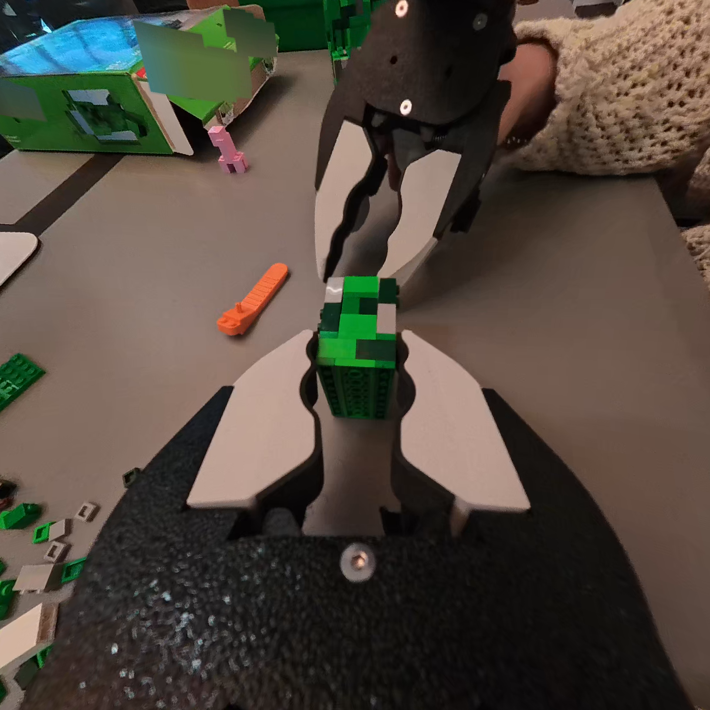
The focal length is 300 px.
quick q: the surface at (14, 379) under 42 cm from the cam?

yes

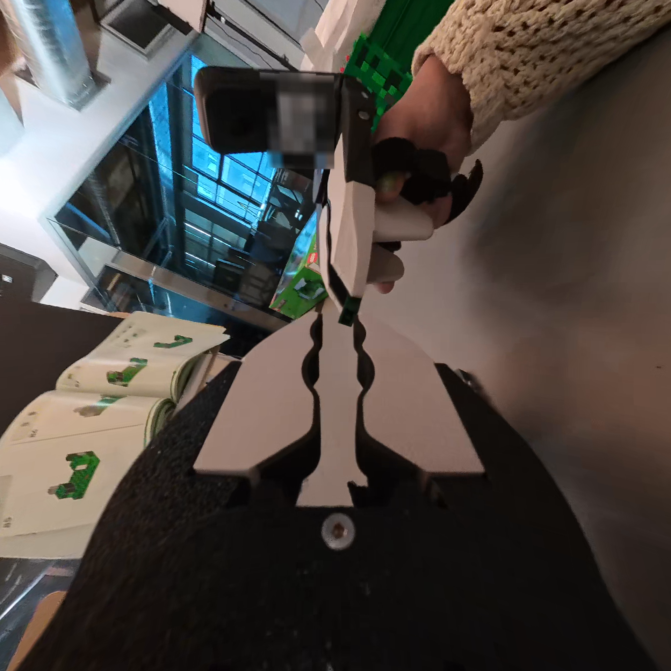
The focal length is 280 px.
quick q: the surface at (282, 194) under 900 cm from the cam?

yes

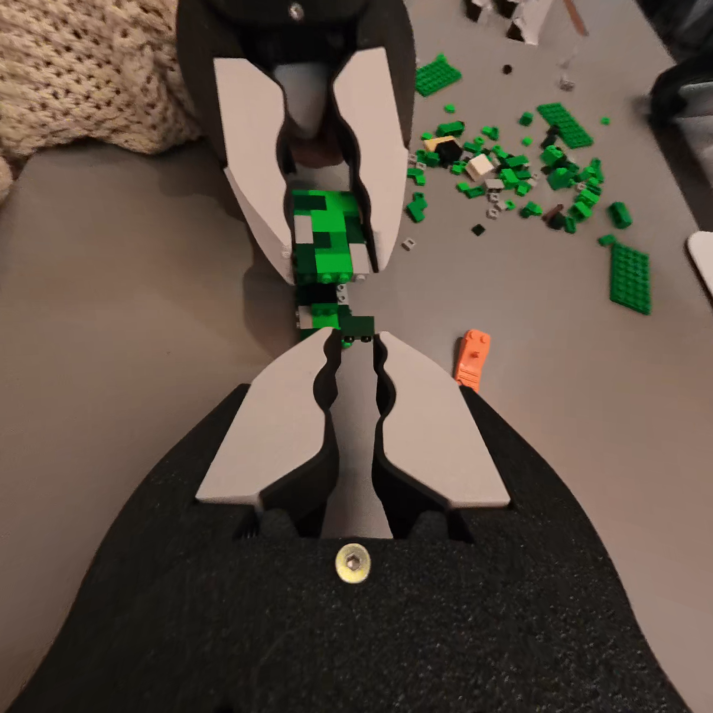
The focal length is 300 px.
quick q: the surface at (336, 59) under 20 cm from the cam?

yes

